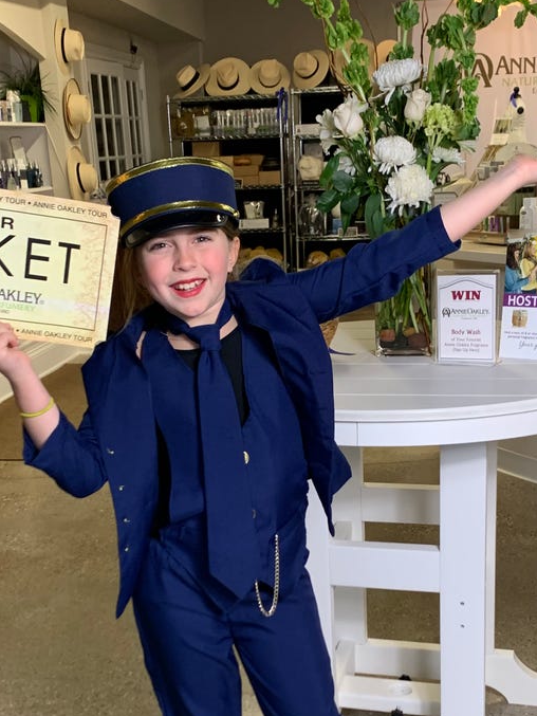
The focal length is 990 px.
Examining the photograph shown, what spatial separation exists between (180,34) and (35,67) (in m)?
2.97

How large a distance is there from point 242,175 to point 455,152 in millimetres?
6540

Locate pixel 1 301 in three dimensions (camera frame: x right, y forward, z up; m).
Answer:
(-0.36, 1.34, 0.07)

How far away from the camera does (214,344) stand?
5.12 ft

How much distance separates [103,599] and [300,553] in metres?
1.74

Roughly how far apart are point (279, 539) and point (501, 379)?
64 cm

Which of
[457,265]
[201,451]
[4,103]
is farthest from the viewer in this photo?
[4,103]

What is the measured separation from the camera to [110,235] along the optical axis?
53.5 inches

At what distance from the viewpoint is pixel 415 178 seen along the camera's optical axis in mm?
2079

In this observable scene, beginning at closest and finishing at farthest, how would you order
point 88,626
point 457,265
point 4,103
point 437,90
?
point 437,90 → point 88,626 → point 457,265 → point 4,103

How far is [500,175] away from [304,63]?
7.08m

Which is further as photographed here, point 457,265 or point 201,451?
point 457,265

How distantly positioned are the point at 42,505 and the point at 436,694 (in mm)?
2381

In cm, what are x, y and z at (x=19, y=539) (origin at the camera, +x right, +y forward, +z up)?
(-98, 388, -72)

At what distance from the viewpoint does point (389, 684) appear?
2.36 metres

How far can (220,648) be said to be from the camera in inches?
64.8

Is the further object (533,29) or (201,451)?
(533,29)

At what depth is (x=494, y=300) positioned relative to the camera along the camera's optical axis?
7.01ft

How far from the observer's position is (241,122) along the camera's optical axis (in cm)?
866

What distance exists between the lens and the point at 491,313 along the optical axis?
215cm

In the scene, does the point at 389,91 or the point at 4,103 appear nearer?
the point at 389,91

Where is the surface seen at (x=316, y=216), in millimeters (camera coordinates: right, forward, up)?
(410, 8614, 1185)

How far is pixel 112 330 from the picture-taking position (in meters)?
1.68
